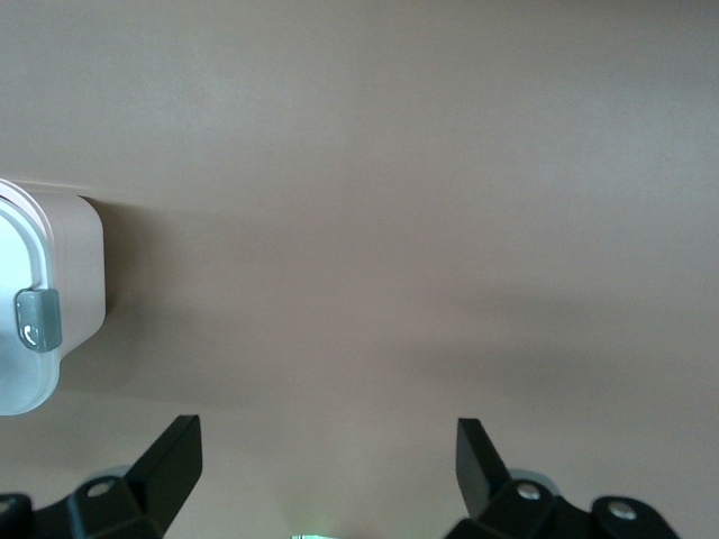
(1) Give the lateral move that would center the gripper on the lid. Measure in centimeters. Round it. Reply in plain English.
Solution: The lateral shift required before the jaws line up with the lid is 32cm to the left.
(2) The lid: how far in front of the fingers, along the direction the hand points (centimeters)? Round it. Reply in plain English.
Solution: Ignoring sideways offset, the lid is ahead of the fingertips along the approach axis by 27cm.
